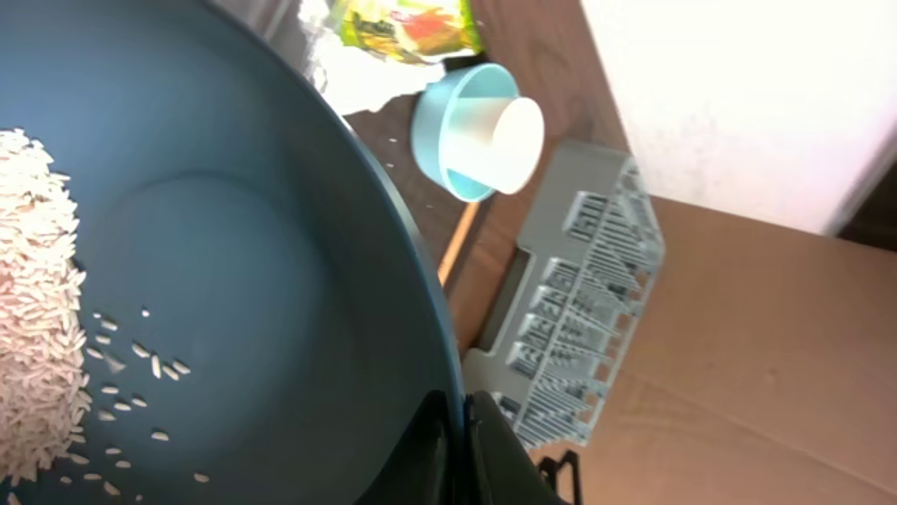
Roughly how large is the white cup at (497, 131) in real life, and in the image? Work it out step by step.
Real size ≈ 7.0 cm
Opposite edges: (475, 180), (512, 98)
Size in pixels = √((512 − 475)² + (180 − 98)²) = 90 px
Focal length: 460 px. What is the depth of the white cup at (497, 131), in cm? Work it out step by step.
Depth = focal length × real size ÷ size in pixels = 460 × 7.0 ÷ 90 = 35.8 cm
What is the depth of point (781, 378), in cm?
88.1
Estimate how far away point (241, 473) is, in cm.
14.3
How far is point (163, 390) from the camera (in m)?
0.151
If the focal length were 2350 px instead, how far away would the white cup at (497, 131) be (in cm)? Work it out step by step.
Depth = focal length × real size ÷ size in pixels = 2350 × 7.0 ÷ 90 = 182.8 cm
